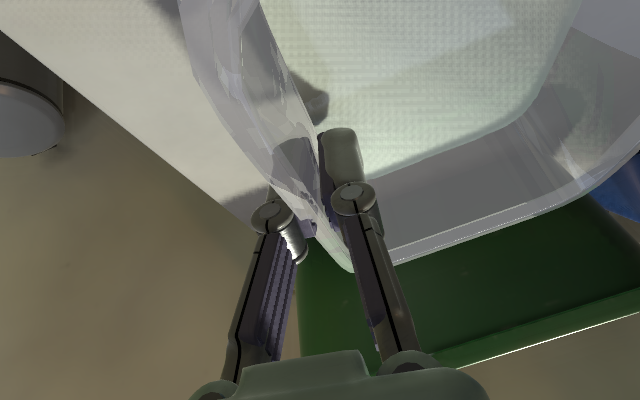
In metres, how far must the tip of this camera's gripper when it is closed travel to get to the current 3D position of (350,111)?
0.032

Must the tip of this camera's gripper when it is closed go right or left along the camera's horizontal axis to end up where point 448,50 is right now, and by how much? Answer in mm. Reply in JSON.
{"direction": "right", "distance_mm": 43}

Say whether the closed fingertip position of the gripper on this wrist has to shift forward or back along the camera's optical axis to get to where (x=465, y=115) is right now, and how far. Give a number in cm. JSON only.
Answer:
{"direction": "forward", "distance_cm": 4.5}

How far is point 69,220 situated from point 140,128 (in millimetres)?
891

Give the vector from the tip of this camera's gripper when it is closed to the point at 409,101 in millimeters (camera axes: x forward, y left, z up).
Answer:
(23, -34, 30)

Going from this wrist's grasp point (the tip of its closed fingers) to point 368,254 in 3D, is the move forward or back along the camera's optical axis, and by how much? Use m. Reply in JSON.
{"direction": "back", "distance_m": 0.042}

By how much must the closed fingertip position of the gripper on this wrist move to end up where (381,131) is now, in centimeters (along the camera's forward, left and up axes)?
(3.6, -2.6, 2.1)

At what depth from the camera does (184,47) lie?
0.162m

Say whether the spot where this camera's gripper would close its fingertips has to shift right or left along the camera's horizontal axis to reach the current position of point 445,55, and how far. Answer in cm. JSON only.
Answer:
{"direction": "right", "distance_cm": 4.3}

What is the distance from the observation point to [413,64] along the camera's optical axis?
0.437ft

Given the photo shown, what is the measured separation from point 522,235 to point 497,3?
0.802 feet

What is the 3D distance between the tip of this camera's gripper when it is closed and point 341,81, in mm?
32

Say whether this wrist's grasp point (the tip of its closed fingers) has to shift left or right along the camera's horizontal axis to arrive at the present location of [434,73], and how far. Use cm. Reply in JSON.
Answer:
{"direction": "right", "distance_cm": 4.1}

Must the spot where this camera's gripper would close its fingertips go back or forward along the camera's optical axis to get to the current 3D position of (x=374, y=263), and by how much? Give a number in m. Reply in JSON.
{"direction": "back", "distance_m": 0.045}

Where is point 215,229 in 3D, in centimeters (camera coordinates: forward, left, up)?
(84.1, 22.0, -6.2)

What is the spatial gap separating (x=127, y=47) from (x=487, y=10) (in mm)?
130

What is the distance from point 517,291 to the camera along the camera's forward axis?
301 millimetres

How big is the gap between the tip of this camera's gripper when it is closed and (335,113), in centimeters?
2.9

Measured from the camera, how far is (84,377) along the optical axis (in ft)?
2.575

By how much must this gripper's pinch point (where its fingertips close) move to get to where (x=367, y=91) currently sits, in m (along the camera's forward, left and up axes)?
(0.009, -0.017, 0.031)
